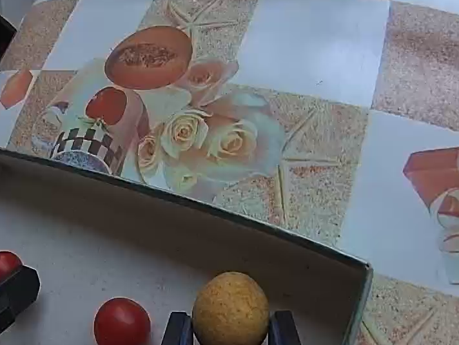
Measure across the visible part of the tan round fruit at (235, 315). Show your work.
Real size ~ 2.3 cm
Opposite edges: (192, 315), (269, 315)
Apparent size = 269 - 192 = 77 px
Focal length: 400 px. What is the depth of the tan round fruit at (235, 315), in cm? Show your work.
Distance = focal length * real size / apparent size = 400 * 2.3 / 77 = 11.9 cm
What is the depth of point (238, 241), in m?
0.143
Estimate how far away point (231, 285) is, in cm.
12.1
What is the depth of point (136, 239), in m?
0.167
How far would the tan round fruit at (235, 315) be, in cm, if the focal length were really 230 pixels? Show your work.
Distance = focal length * real size / apparent size = 230 * 2.3 / 77 = 6.9 cm
